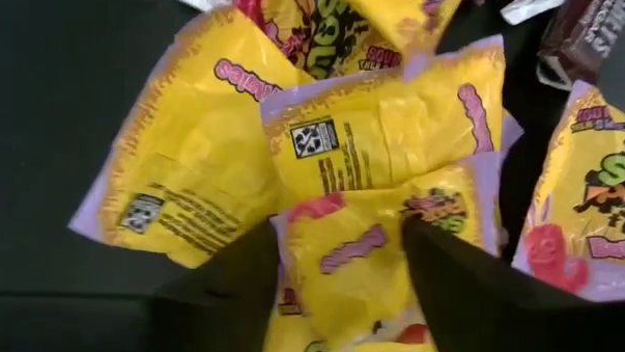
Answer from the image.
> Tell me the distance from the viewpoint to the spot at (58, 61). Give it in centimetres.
About 12.1 centimetres.
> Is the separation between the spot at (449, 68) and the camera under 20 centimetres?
Yes.
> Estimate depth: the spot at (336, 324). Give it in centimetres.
About 9.5 centimetres.
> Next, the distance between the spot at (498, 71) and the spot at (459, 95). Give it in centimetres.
About 1.3 centimetres.
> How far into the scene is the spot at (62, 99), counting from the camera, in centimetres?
About 12.1 centimetres.
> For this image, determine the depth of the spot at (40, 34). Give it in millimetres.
About 120 millimetres.
